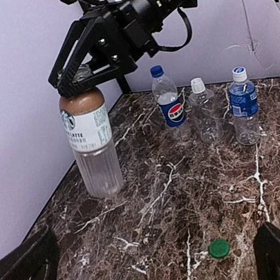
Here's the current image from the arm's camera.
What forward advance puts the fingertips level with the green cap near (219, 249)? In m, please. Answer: around 0.192 meters
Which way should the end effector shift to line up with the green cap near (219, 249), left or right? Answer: right
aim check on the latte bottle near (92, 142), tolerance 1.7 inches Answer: no
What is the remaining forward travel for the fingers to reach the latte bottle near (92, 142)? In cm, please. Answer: around 15.6 centimeters
